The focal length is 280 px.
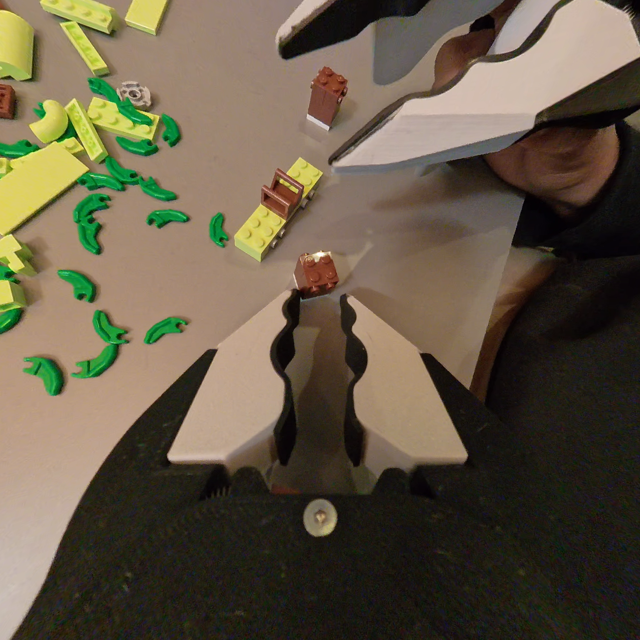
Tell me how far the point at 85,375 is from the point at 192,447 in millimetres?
89

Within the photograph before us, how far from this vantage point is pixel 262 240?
0.147m

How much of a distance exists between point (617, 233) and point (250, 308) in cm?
25.9

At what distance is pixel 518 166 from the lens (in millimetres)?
181

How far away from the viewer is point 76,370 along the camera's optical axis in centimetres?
12.3

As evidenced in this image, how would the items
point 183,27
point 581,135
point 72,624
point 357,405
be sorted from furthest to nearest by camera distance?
point 183,27, point 581,135, point 357,405, point 72,624

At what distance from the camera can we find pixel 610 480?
11.2cm

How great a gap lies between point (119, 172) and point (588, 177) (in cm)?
26.8

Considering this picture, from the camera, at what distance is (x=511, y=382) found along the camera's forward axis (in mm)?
149

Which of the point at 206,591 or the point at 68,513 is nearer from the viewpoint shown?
the point at 206,591

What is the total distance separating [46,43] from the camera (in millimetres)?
158

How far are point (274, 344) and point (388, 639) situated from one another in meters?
0.075

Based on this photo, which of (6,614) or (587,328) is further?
(587,328)

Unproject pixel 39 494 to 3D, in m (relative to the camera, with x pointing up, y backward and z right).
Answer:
(-0.068, -0.110, -0.109)

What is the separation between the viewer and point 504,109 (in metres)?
0.087

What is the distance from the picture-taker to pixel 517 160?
0.180 metres

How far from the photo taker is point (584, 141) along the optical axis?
140mm

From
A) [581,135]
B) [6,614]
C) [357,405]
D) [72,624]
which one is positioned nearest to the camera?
[72,624]

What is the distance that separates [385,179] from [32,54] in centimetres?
20.1

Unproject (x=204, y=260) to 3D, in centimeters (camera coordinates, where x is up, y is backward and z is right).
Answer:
(3.0, -14.8, -6.0)

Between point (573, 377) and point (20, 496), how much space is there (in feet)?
0.799

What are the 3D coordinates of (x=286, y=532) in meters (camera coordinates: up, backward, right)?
(-0.036, -0.048, -0.006)

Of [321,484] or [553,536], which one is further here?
[321,484]
